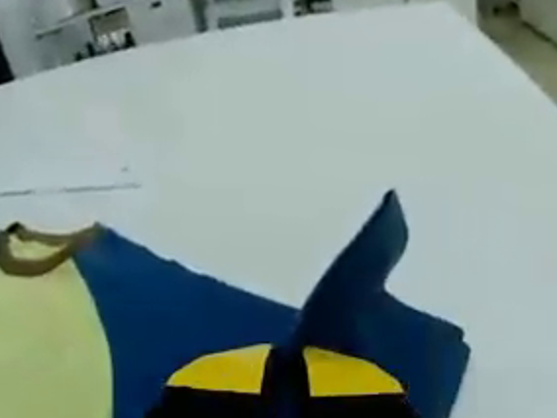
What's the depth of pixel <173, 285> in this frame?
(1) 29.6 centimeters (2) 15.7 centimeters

1

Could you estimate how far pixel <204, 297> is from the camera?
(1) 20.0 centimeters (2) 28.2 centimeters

2

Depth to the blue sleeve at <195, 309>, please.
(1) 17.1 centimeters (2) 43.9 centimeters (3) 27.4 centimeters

3

